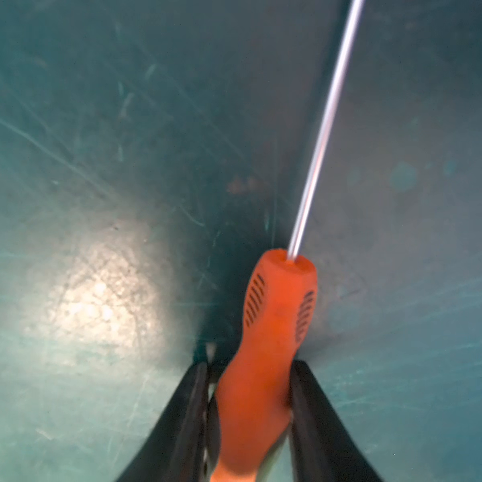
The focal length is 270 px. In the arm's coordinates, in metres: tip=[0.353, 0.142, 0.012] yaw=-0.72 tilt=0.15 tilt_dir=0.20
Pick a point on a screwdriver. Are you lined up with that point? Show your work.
Screwdriver: at (250, 407)
Where the gripper would land: (252, 383)
Error right in the image ≈ -0.004 m
Error up in the image ≈ 0.014 m (measured in the arm's xy plane; from this camera angle, the point appears below the landing spot)
Image right, in the arm's axes = (cos(yaw), sin(yaw)) = (cos(-0.72), sin(-0.72)) = (0.752, -0.659)
Image up, in the arm's axes = (-sin(yaw), cos(yaw)) = (0.659, 0.752)
Move = error right × image right + error up × image up = -0.004 × (0.752, -0.659) + 0.014 × (0.659, 0.752) = (0.006, 0.013) m
Goal = tip + move = (0.353, 0.142) + (0.006, 0.013) = (0.359, 0.155) m
Distance to move = √(0.006² + 0.013²) = 0.014 m
Lined up (within 0.02 m)? 0.014 < 0.02, so yes
